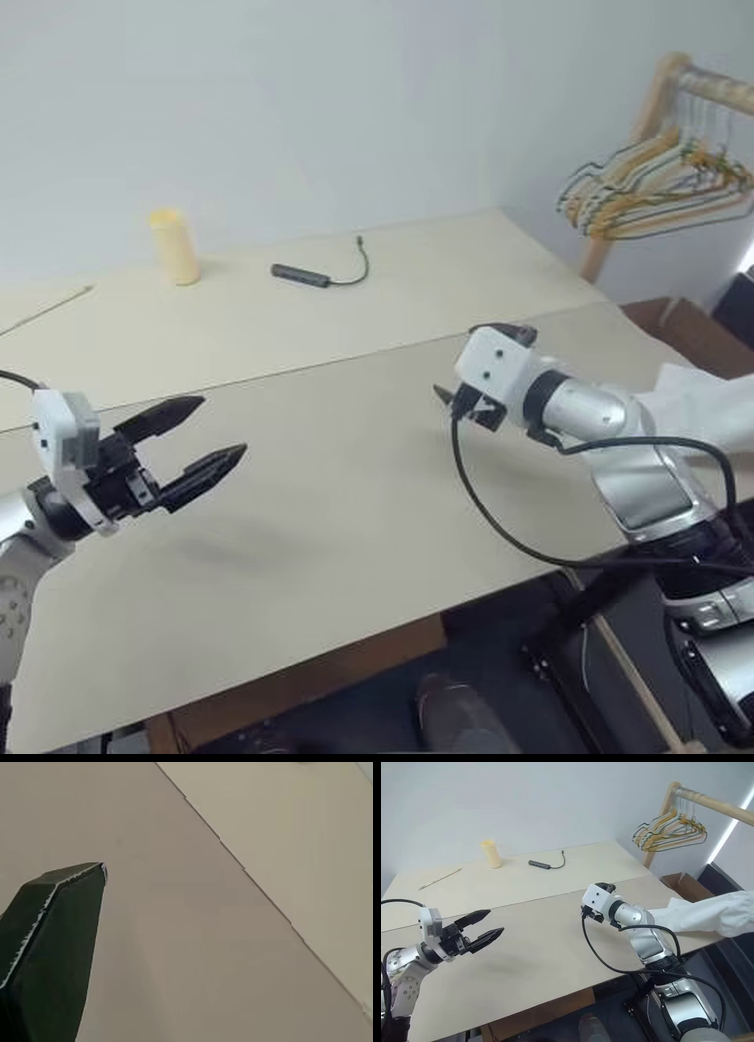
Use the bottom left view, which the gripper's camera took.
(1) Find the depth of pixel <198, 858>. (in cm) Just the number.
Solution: 24
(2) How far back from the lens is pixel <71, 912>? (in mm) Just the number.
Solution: 80
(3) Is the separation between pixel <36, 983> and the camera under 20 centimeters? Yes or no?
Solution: yes
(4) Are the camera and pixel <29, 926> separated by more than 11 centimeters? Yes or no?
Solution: no
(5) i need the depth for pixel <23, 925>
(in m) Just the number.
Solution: 0.07
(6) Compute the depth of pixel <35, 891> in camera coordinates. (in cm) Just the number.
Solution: 8
